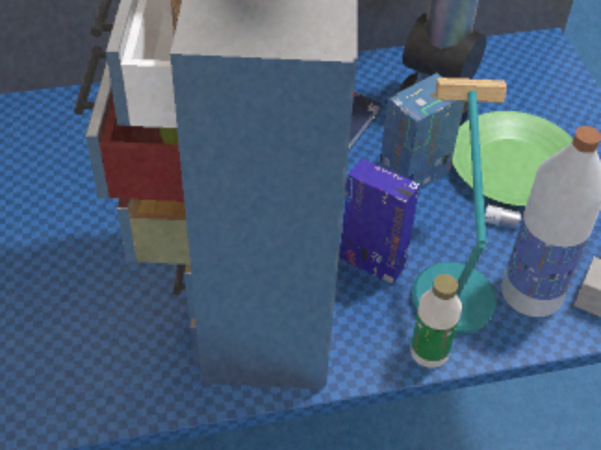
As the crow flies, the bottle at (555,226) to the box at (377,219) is 23cm.
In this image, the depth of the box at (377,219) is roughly 125cm.
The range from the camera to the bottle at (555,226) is 116cm.
